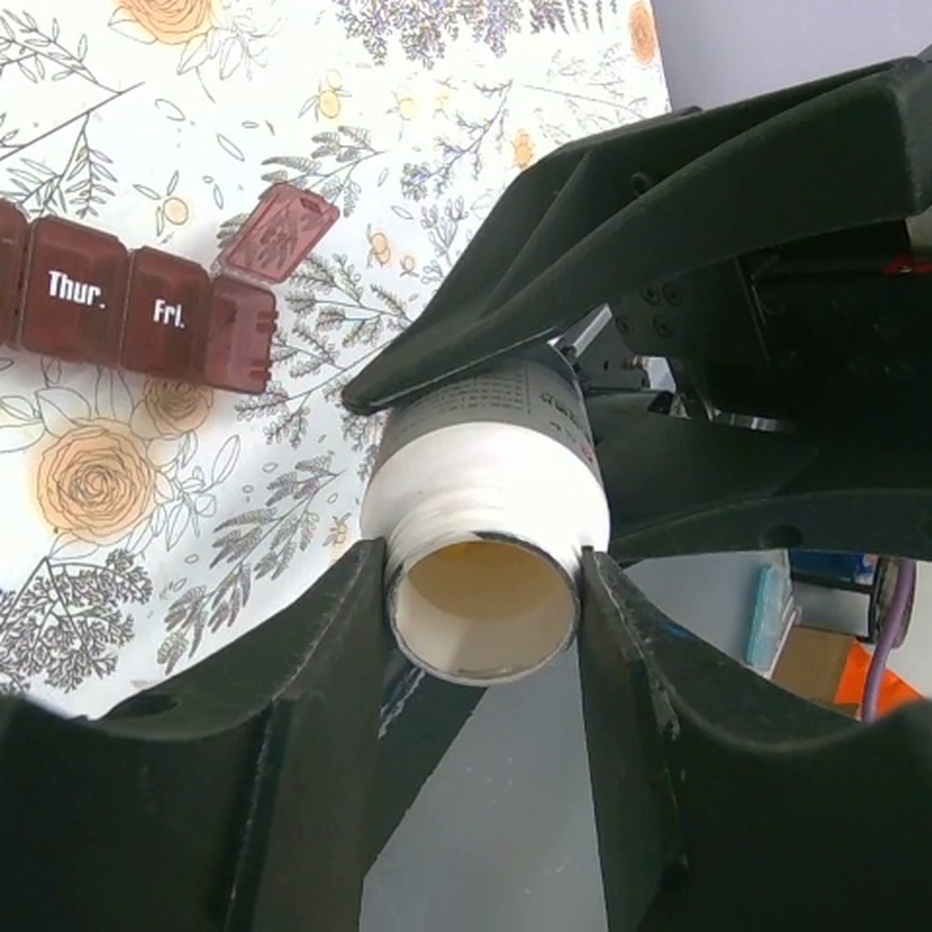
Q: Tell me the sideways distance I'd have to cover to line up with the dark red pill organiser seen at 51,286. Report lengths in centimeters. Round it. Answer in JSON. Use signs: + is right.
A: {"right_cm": -12}
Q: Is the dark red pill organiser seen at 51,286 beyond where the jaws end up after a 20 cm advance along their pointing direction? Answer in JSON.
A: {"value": false}
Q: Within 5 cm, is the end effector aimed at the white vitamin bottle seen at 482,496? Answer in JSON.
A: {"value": true}
